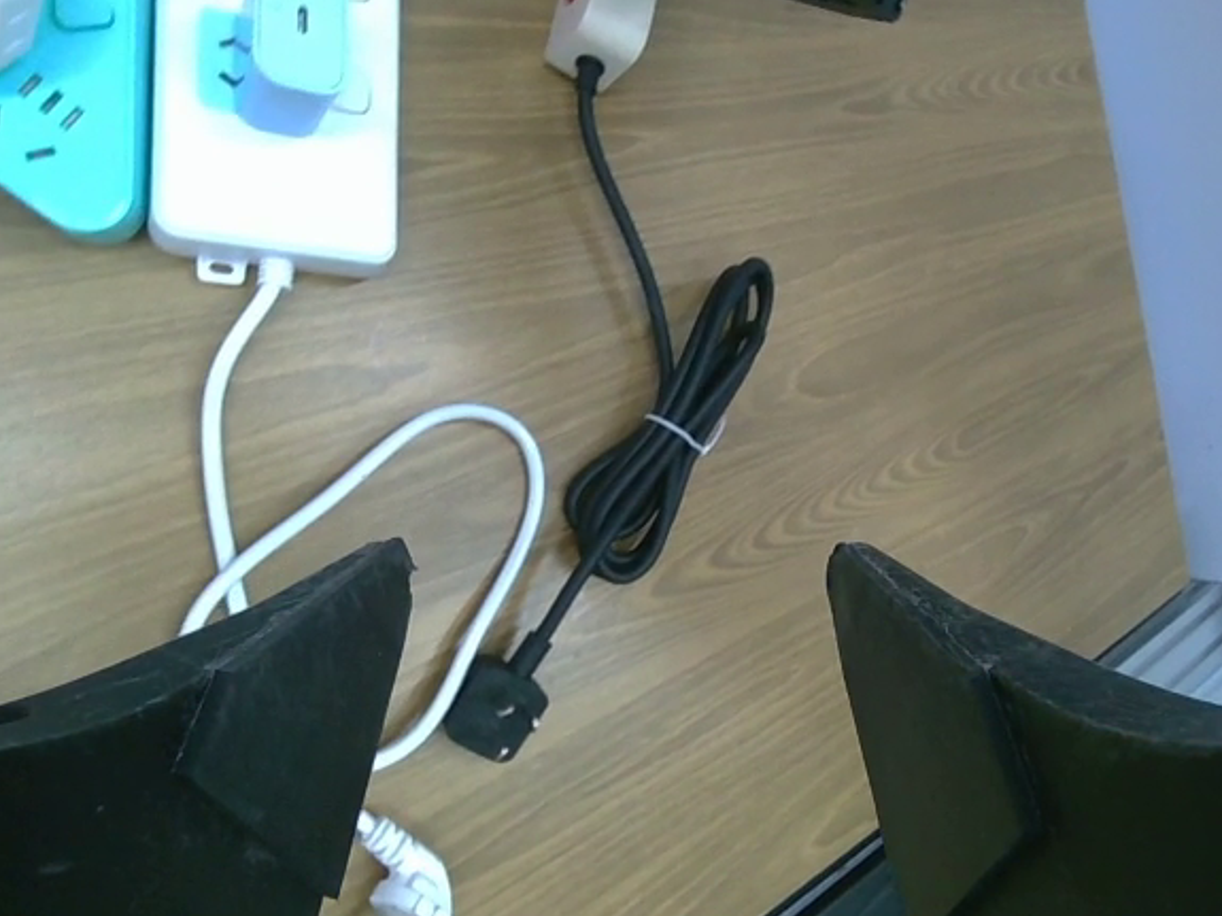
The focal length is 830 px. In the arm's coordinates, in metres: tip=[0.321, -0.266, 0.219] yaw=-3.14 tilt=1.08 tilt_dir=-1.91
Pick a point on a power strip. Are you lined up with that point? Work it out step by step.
Power strip: pixel (275, 158)
Spot straight below the gripper: (356, 548)
Gap right in the picture ≈ -0.040 m
Gap up in the picture ≈ 0.134 m
Picture right, in the arm's axes = (cos(yaw), sin(yaw)) = (cos(-3.14), sin(-3.14)) = (-1.000, -0.002)
Picture up, in the arm's axes = (-sin(yaw), cos(yaw)) = (0.002, -1.000)
Move = gap right * picture right + gap up * picture up = -0.040 * (-1.000, -0.002) + 0.134 * (0.002, -1.000) = (0.040, -0.134) m
Target = tip + move = (0.321, -0.266) + (0.040, -0.134) = (0.361, -0.400) m
Length of the move = sqrt(0.040^2 + (-0.134)^2) = 0.140 m
Lined up (within 0.02 m)? 0.140 >= 0.02, so no
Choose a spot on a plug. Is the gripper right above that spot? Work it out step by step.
Plug: pixel (498, 710)
Spot straight below the gripper: (356, 548)
Gap right in the picture ≈ 0.051 m
Gap up in the picture ≈ -0.064 m
Picture right, in the arm's axes = (cos(yaw), sin(yaw)) = (cos(-3.14), sin(-3.14)) = (-1.000, -0.002)
Picture up, in the arm's axes = (-sin(yaw), cos(yaw)) = (0.002, -1.000)
Move = gap right * picture right + gap up * picture up = 0.051 * (-1.000, -0.002) + (-0.064) * (0.002, -1.000) = (-0.051, 0.064) m
Target = tip + move = (0.321, -0.266) + (-0.051, 0.064) = (0.270, -0.202) m
Length of the move = sqrt((-0.051)^2 + 0.064^2) = 0.082 m
Lined up (within 0.02 m)? 0.082 >= 0.02, so no
